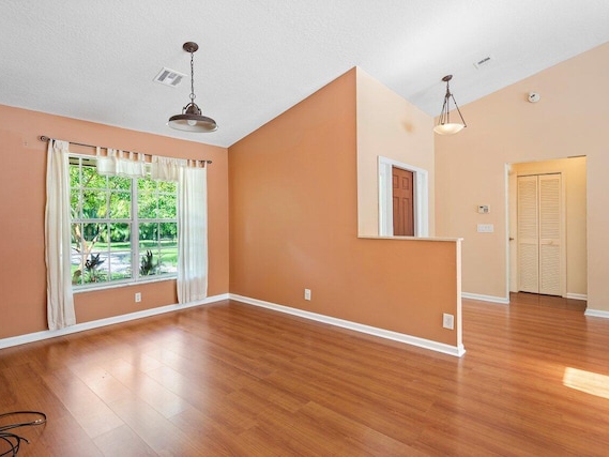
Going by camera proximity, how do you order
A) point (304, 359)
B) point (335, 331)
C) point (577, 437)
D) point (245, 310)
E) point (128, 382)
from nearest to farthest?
1. point (577, 437)
2. point (128, 382)
3. point (304, 359)
4. point (335, 331)
5. point (245, 310)

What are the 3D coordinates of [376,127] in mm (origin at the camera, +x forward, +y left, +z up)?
(4137, -898, 1270)

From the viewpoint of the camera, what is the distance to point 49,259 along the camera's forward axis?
3454 millimetres

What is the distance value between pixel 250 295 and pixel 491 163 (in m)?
4.27

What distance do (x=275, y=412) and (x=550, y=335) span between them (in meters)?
3.21

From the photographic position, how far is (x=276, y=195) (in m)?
4.65

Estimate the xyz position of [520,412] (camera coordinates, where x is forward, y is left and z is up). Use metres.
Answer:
(2.16, -1.40, -1.19)

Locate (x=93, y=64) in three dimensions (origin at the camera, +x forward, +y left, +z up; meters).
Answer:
(2.93, 1.95, 1.51)

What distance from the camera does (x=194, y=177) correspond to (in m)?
4.80

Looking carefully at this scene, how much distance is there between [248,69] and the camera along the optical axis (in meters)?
3.41

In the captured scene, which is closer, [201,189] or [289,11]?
[289,11]

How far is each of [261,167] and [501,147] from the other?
365 centimetres

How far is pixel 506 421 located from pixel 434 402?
16.5 inches

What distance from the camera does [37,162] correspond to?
3431 mm

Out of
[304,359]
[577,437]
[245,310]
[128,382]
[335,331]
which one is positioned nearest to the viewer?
[577,437]

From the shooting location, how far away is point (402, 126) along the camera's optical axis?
477 cm

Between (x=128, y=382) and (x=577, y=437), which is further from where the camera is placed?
(x=128, y=382)

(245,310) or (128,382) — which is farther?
(245,310)

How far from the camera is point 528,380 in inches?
102

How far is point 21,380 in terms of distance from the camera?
8.37 feet

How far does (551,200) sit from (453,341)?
3865 mm

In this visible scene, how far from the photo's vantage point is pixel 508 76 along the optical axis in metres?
4.66

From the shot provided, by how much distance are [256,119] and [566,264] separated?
5396 millimetres
